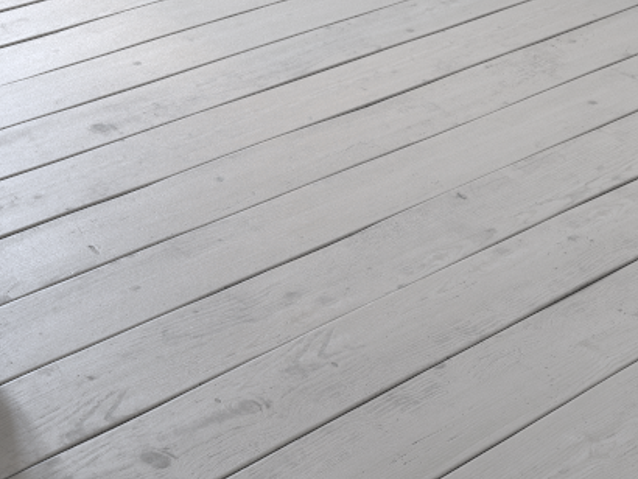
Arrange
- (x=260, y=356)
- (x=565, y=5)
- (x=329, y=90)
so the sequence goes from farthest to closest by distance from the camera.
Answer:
(x=565, y=5), (x=329, y=90), (x=260, y=356)

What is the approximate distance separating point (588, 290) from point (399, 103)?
0.70 meters

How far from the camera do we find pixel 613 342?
1.92 meters

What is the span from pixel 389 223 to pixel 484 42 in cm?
76

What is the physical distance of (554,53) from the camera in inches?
110

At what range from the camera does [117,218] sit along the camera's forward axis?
226cm

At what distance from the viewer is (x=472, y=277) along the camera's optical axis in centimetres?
207

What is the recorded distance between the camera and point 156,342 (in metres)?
1.96

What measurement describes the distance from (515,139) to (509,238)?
35 cm

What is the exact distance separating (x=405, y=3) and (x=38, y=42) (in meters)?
0.79

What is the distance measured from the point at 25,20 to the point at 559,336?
5.08 ft

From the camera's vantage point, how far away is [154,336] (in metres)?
1.97

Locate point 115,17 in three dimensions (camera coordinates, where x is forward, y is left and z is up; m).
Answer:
(2.99, 0.44, 0.48)

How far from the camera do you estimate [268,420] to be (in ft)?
5.90

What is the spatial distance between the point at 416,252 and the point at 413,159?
0.31 m

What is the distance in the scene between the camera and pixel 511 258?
83.2 inches

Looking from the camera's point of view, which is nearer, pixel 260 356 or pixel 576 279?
pixel 260 356

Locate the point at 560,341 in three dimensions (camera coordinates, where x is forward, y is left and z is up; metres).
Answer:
(1.93, -0.34, -0.14)

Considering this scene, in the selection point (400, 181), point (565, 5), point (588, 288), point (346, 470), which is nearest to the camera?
point (346, 470)

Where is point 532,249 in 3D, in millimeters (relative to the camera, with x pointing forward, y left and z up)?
(2136, -333, -16)

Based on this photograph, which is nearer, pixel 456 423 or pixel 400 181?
pixel 456 423

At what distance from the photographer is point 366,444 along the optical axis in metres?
1.76
